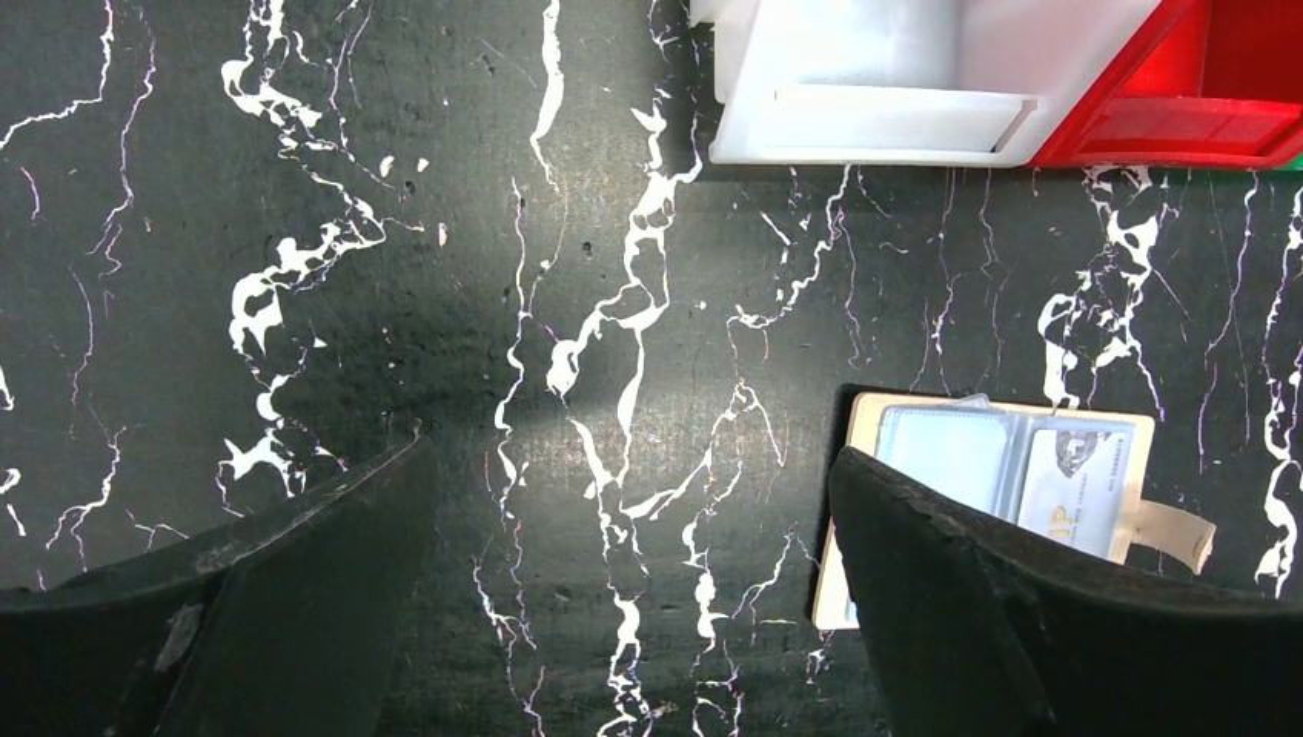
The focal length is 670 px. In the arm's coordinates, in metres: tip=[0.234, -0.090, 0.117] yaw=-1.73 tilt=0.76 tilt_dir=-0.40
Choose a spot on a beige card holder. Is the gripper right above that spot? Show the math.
Beige card holder: pixel (1160, 528)
Going straight down, the gripper lands at: (571, 383)
Offset right in the picture ≈ 0.273 m
Offset up in the picture ≈ -0.075 m
Picture right, in the arm's axes = (cos(yaw), sin(yaw)) = (cos(-1.73), sin(-1.73)) = (-0.159, -0.987)
Picture up, in the arm's axes = (-sin(yaw), cos(yaw)) = (0.987, -0.159)
Move = offset right * picture right + offset up * picture up = 0.273 * (-0.159, -0.987) + (-0.075) * (0.987, -0.159) = (-0.117, -0.258) m
Goal = tip + move = (0.234, -0.090) + (-0.117, -0.258) = (0.117, -0.348) m
Length of the move = sqrt((-0.117)^2 + (-0.258)^2) = 0.283 m
Lined up (within 0.02 m)? 0.283 >= 0.02, so no
